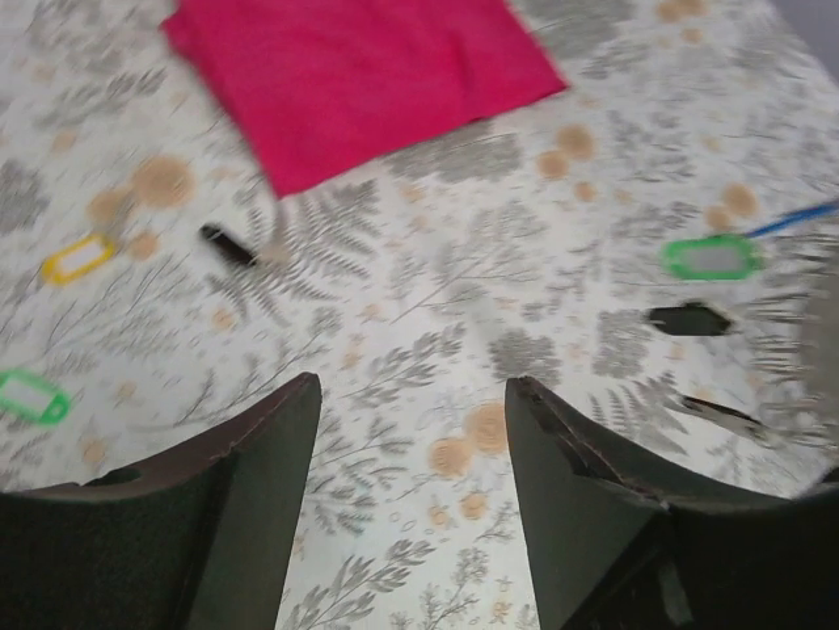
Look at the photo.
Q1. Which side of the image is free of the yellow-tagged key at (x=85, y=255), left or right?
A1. right

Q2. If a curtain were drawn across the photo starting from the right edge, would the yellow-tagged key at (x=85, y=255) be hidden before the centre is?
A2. no

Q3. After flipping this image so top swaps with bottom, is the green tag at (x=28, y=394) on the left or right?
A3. left

